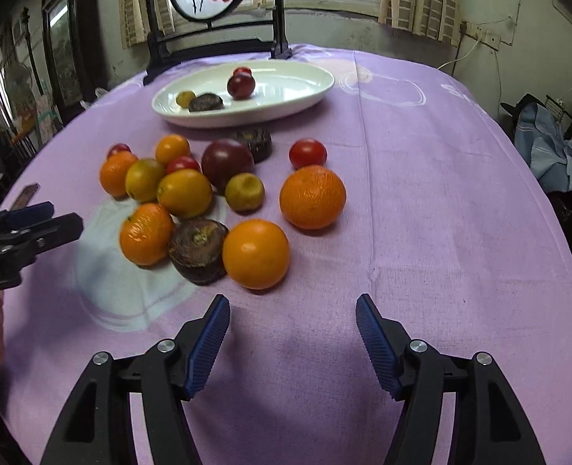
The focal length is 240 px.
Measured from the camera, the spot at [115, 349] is 11.2 centimetres away.
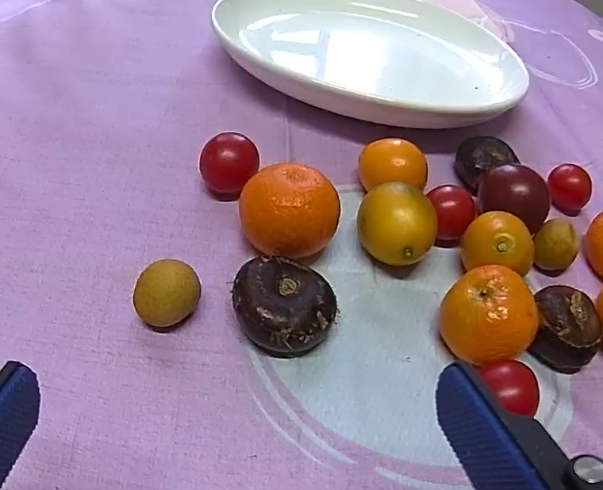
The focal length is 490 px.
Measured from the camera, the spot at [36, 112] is 28.0 centimetres away.
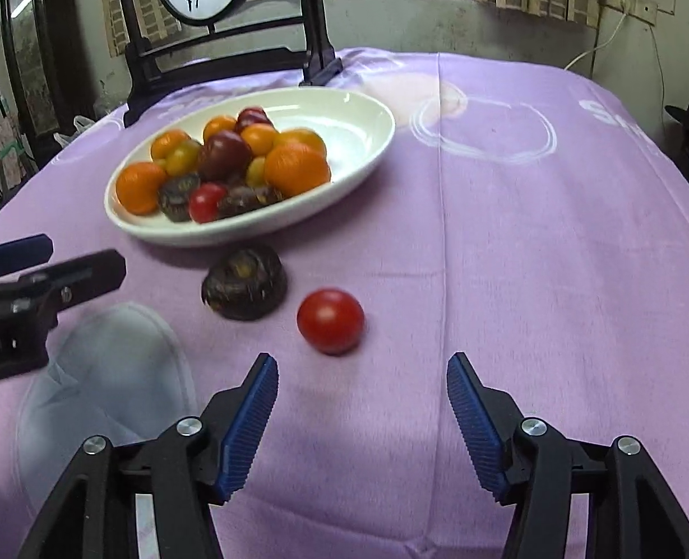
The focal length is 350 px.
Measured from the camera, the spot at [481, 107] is 31.5 centimetres away.
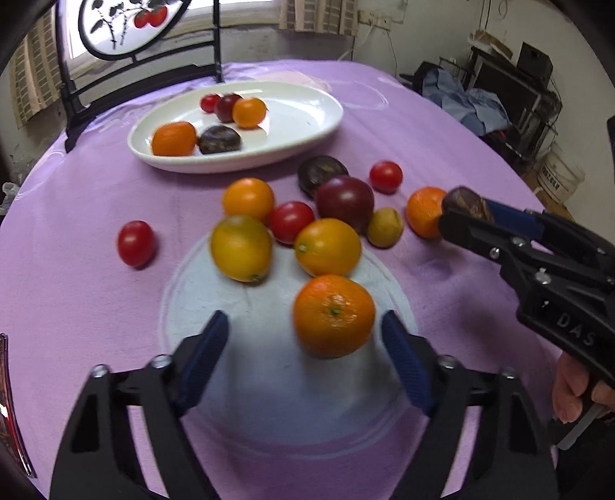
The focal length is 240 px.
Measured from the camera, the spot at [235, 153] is 15.9 centimetres away.
